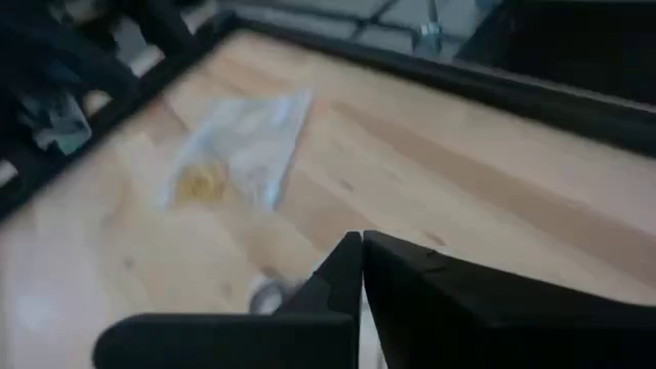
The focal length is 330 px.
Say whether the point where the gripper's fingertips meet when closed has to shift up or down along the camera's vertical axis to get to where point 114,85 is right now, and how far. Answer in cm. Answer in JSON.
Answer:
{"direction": "up", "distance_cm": 6.9}

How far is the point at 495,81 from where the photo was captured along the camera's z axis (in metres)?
0.27

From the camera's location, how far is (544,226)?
20.9 cm

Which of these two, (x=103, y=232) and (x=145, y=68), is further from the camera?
(x=145, y=68)

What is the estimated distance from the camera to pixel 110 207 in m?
0.40

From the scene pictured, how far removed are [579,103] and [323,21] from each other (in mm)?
2040

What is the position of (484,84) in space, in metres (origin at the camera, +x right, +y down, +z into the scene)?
(0.129, -0.085, 0.275)

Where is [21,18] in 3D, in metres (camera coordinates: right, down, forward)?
(-0.147, -0.080, 0.157)

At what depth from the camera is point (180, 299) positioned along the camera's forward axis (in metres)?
0.28

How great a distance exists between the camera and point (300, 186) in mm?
304

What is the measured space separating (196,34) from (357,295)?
62.9 centimetres

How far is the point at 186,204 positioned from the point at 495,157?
295 millimetres

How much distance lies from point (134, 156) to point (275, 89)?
213 mm

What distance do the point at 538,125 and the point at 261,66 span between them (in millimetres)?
352

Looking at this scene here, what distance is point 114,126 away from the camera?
1.677ft

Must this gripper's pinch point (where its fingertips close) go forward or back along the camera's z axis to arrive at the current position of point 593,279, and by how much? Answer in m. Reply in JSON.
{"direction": "forward", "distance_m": 0.074}

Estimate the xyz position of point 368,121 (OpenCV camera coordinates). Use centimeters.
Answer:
(3.8, -6.2, 32.0)

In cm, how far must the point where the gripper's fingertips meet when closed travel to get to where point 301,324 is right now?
7.4

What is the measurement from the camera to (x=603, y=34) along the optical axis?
1.526ft

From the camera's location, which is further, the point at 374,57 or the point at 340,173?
the point at 374,57

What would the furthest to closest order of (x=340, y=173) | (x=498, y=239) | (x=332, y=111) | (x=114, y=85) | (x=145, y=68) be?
(x=145, y=68) → (x=332, y=111) → (x=340, y=173) → (x=498, y=239) → (x=114, y=85)

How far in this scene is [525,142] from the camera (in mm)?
247

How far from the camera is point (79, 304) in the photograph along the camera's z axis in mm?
319

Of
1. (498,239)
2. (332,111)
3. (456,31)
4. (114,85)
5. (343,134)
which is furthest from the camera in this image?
(456,31)

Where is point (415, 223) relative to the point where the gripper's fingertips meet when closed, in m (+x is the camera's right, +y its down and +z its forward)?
(0.052, 0.009, 0.132)

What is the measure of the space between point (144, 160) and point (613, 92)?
0.60 m

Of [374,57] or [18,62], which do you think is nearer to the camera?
[18,62]
